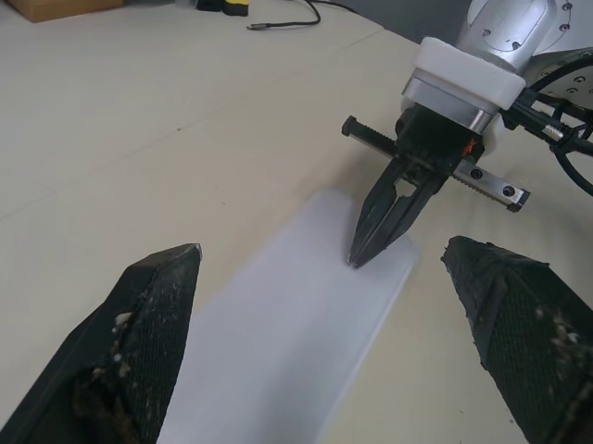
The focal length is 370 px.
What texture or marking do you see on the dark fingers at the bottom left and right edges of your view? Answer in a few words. Fine ridges with pale worn patches
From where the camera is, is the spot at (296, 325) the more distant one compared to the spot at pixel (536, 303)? yes
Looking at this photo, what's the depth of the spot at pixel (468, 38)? 8.4 inches, roughly.
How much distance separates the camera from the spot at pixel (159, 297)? Its depth is about 2.9 inches.
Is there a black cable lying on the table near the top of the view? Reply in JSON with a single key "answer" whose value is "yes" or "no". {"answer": "yes"}
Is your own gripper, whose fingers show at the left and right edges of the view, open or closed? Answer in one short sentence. Your gripper is open.
